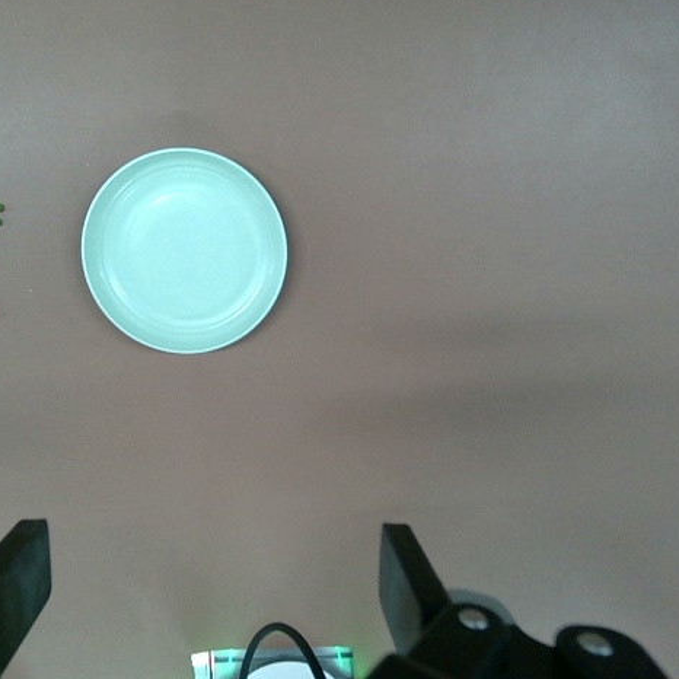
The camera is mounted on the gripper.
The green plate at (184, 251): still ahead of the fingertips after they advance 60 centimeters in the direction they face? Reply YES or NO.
NO.

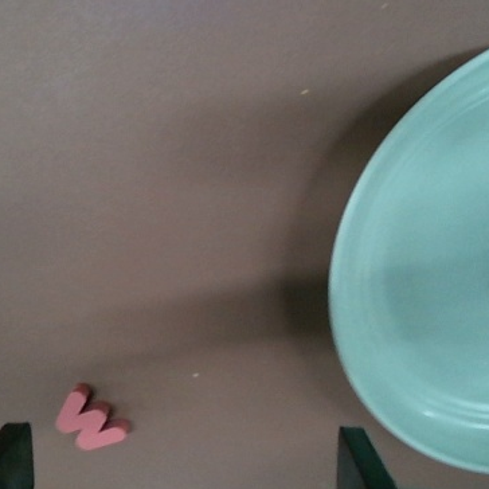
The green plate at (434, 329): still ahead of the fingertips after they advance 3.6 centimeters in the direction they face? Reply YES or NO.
YES.

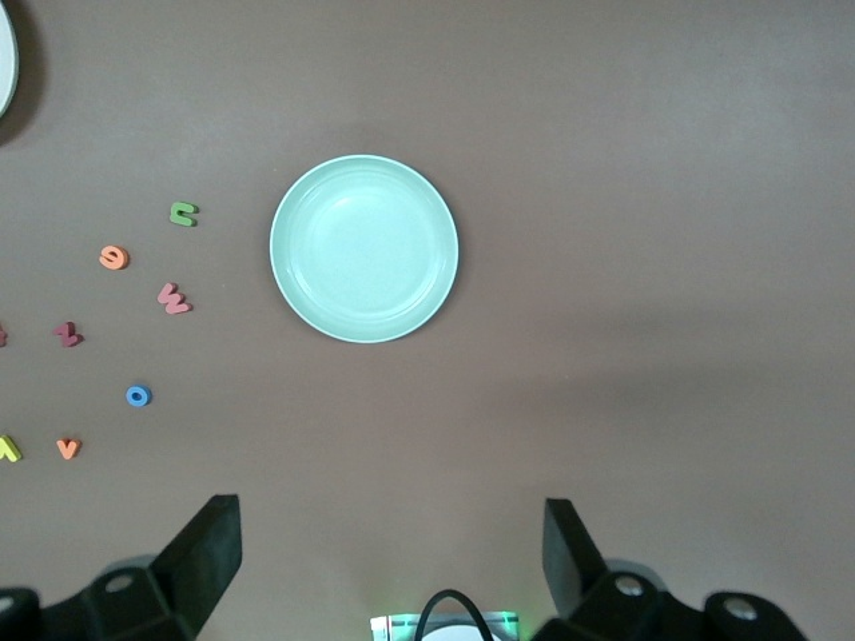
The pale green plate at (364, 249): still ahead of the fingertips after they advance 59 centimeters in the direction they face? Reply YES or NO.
NO.

